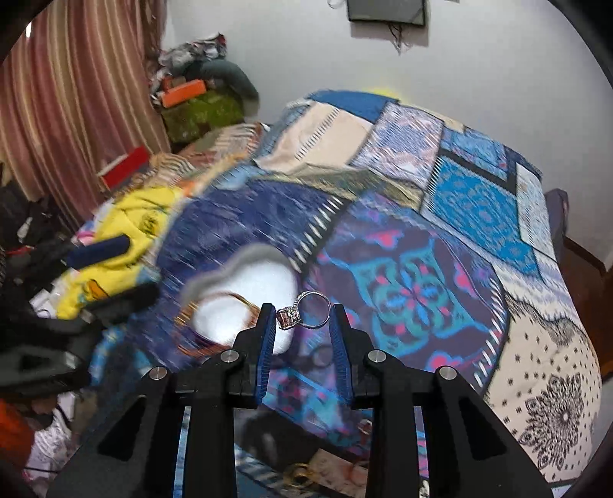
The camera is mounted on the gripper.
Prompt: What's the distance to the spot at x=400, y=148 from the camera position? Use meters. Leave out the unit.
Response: 0.46

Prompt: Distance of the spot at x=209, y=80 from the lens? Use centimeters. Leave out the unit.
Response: 112

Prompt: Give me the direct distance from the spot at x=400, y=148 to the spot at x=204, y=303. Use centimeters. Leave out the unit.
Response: 50

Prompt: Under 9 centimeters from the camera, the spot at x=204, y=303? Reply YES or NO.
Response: NO.

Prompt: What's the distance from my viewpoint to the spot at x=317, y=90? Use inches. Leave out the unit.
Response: 47

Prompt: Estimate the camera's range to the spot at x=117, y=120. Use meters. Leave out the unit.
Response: 1.10

